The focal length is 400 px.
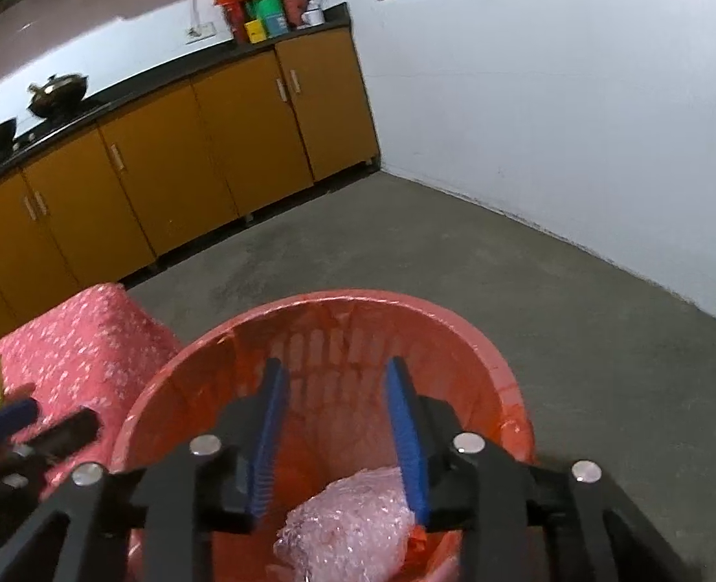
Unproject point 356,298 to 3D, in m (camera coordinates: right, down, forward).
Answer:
(-0.001, 0.006, 0.333)

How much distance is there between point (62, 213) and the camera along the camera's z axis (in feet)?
4.137

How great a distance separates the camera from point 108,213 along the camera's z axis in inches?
53.99

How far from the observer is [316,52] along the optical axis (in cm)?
149.7

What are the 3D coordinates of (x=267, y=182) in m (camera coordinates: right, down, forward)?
(-0.395, -0.477, 1.677)

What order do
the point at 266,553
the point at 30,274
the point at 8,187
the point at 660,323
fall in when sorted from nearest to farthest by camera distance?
the point at 266,553
the point at 660,323
the point at 8,187
the point at 30,274

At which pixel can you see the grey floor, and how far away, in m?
[598, 304], 0.905 m

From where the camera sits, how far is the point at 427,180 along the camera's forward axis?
1.653 m

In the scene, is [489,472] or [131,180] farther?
[131,180]

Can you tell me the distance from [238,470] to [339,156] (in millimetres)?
1838

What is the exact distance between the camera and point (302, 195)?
6.140 feet

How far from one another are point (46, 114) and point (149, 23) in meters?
0.729

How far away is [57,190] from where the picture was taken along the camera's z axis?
3.977 ft

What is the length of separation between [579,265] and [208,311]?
1.201 m

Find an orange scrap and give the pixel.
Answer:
(417,540)

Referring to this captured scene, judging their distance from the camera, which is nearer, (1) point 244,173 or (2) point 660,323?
(2) point 660,323

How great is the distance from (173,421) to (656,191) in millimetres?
1074

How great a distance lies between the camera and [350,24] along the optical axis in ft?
4.919

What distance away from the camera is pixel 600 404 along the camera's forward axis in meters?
0.690
